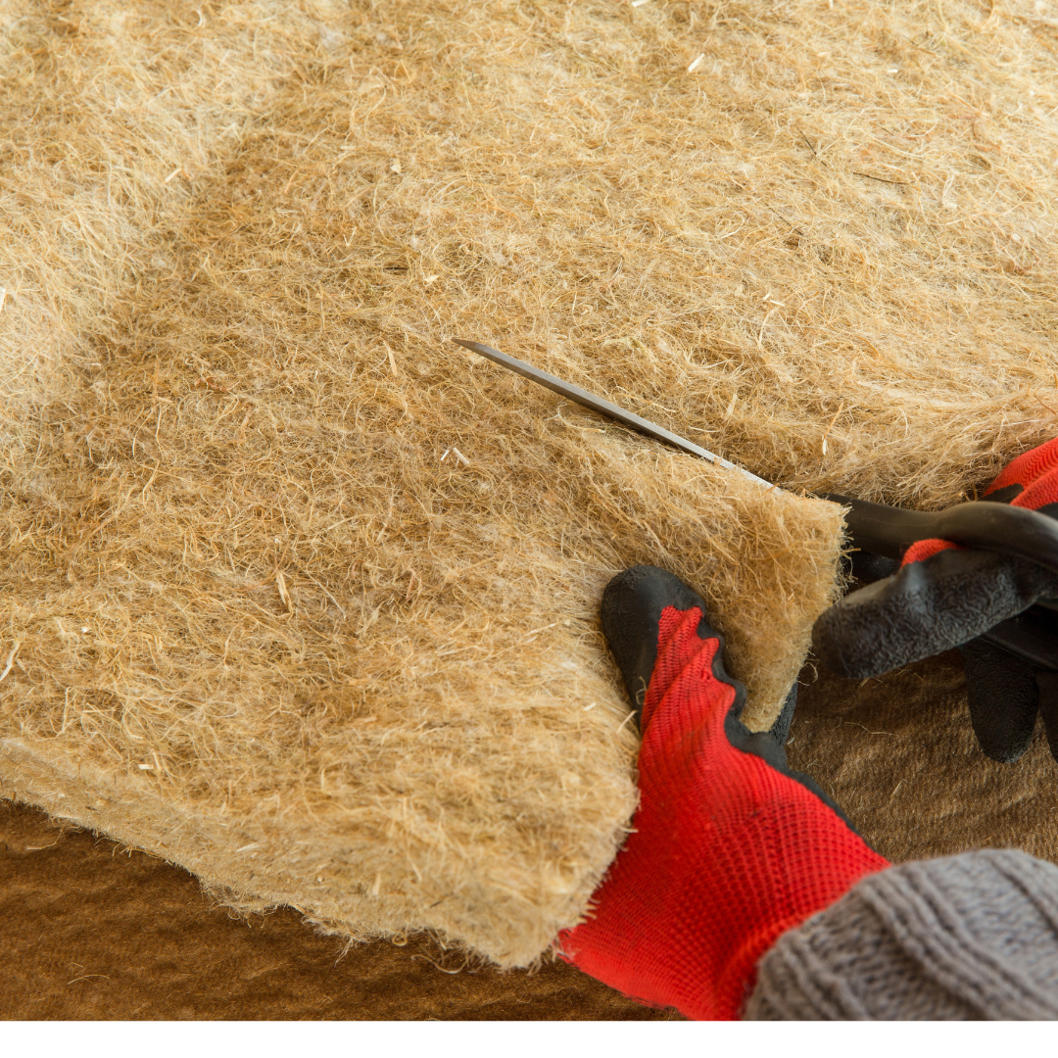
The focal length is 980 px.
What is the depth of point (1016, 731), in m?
0.404
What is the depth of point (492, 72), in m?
0.465
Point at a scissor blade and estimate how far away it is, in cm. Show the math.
Position in the image: (604, 408)
Endpoints: (458, 338), (769, 484)
Apparent size = sqrt((769 - 458)**2 + (484 - 338)**2) = 344 px
True size ~ 14.3 cm
Distance = focal length * true size / apparent size = 980 * 14.3 / 344 = 40.7 cm
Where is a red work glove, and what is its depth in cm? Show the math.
Position in the image: (703, 823)
Endpoints: (672, 576), (723, 1017)
Apparent size = sqrt((723 - 672)**2 + (1017 - 576)**2) = 444 px
True size ~ 15.8 cm
Distance = focal length * true size / apparent size = 980 * 15.8 / 444 = 34.9 cm
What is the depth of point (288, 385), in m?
0.423
